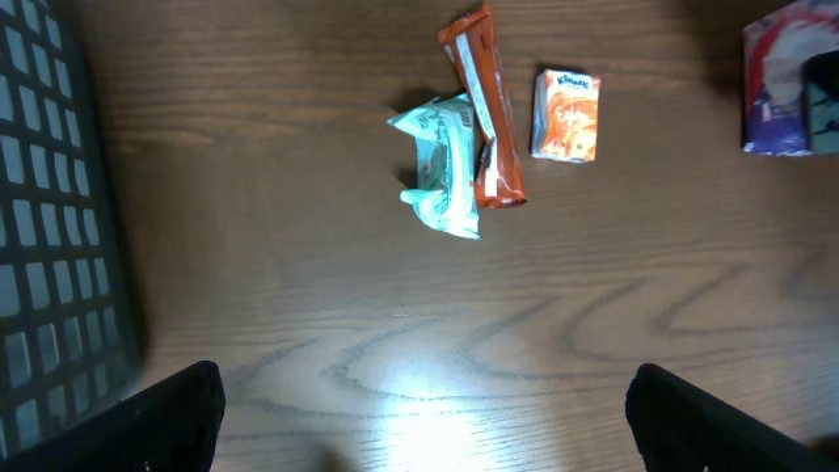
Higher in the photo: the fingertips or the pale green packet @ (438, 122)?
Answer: the pale green packet @ (438, 122)
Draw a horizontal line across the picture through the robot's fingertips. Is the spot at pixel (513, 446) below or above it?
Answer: below
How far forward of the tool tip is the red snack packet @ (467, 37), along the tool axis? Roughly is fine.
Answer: 33 cm
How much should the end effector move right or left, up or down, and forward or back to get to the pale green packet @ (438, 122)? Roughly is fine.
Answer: right by 1 cm, up by 1 cm and forward by 27 cm
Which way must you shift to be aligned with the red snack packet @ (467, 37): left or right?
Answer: right
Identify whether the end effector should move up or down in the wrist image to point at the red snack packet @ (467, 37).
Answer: up
